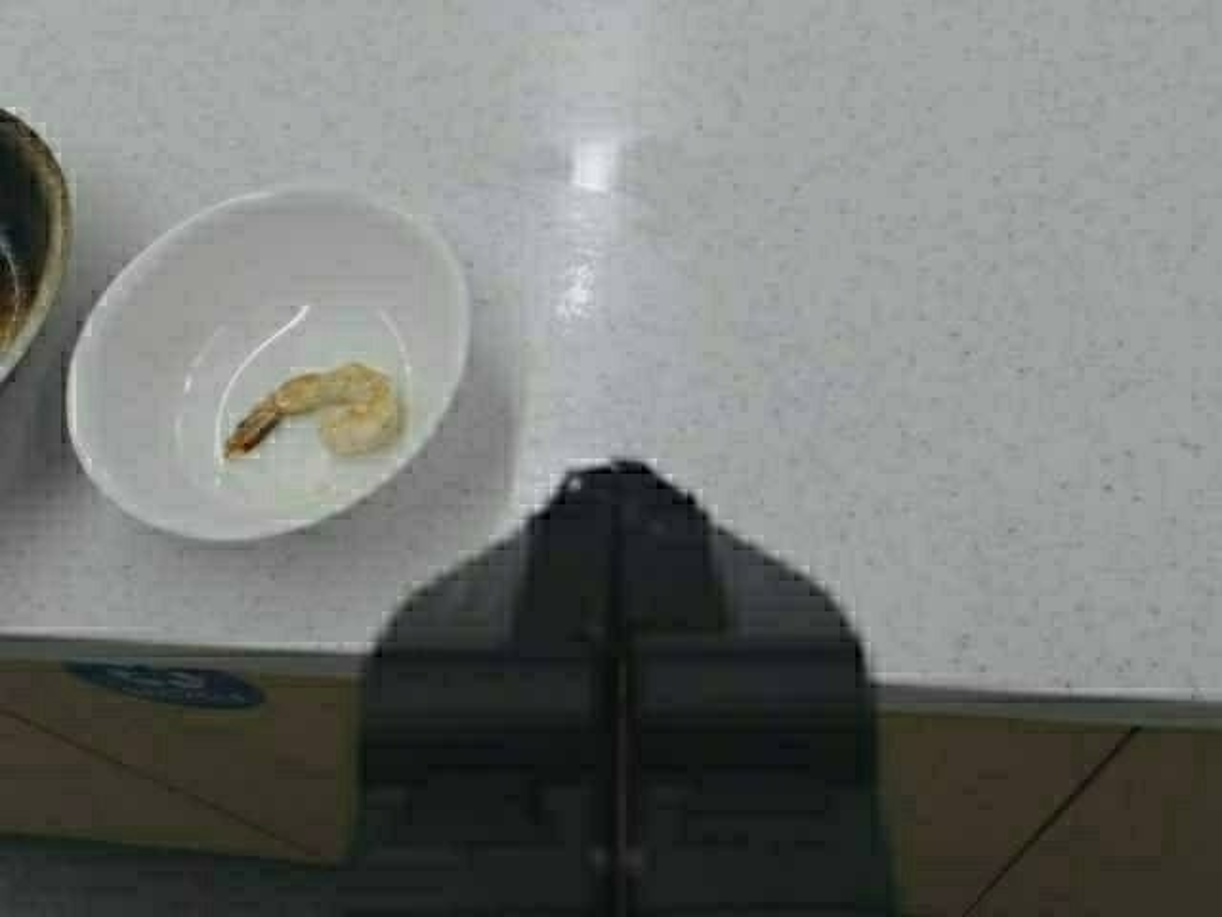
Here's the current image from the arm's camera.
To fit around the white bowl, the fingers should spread 5.5 in.
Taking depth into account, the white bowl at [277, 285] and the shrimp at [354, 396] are 2.5 in apart.
